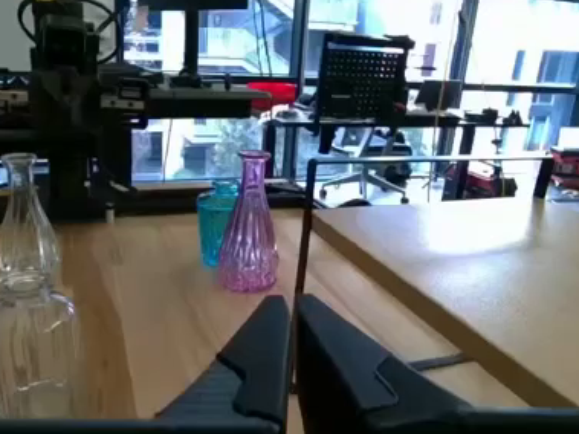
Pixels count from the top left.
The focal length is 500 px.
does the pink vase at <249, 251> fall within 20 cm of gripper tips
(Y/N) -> N.
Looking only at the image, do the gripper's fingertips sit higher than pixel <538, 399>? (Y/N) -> Y.
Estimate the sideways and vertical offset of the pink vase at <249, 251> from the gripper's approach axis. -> Left: 0.5 cm, down: 15.0 cm.
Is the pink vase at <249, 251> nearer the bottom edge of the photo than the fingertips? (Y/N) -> N.
